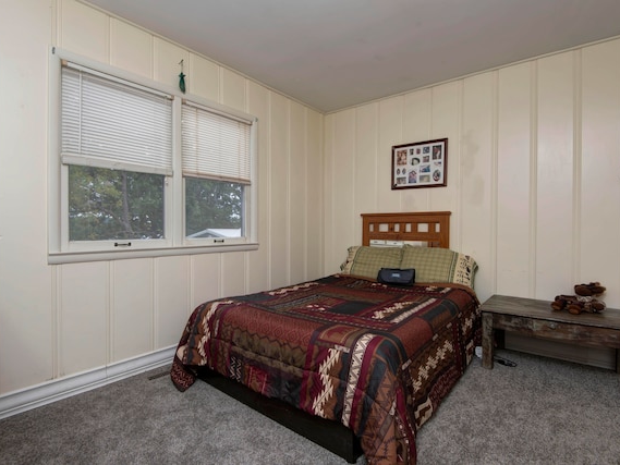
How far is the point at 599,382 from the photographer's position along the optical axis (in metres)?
2.16

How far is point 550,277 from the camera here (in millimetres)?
2608

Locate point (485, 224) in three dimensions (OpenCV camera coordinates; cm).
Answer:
(166, -7, 293)

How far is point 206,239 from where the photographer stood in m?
2.85

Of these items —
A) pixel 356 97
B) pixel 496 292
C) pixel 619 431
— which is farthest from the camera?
pixel 356 97

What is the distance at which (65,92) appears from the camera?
6.93ft

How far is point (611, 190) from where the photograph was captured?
7.81 feet

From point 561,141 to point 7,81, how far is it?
3.93 metres

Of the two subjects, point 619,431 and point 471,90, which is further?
point 471,90

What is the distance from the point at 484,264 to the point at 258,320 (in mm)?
2236

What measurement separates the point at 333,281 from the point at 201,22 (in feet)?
7.89

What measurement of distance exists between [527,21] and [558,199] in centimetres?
139

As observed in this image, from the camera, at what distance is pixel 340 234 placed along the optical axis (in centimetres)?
397

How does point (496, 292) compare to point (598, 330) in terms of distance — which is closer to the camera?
point (598, 330)

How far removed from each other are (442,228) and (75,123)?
3.15m

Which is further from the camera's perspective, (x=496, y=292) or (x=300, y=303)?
(x=496, y=292)

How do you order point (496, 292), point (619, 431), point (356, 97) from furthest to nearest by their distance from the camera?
point (356, 97)
point (496, 292)
point (619, 431)

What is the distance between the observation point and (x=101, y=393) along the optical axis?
6.95 feet

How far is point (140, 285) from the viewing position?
242 centimetres

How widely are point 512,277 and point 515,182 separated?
853 millimetres

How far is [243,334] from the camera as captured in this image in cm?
189

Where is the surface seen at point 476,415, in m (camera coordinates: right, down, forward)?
(0.97, 1.06, 1.80)

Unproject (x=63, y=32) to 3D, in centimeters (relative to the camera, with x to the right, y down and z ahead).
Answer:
(-158, -129, 207)
